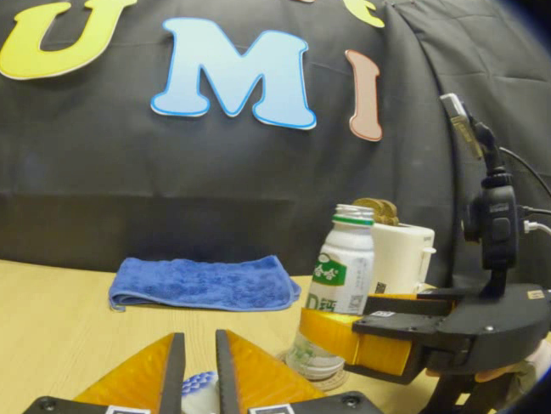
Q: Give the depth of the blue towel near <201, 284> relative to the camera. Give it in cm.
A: That's 46.7 centimetres.
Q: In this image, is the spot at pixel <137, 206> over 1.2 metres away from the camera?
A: No
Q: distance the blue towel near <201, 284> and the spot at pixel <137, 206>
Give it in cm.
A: I'd say 23.0 centimetres.
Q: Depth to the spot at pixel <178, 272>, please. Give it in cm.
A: 49.4 centimetres or so.
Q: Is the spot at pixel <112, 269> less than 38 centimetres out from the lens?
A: No
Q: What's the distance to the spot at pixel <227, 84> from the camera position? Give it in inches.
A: It's about 22.1 inches away.
